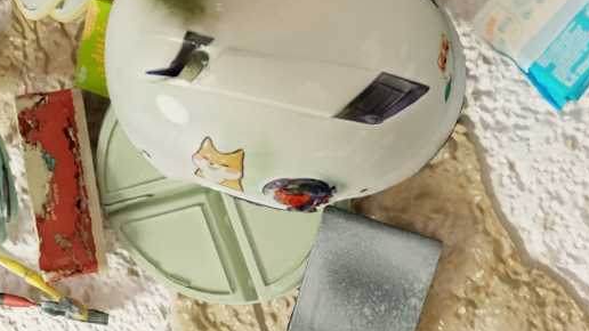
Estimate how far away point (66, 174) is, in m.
0.90
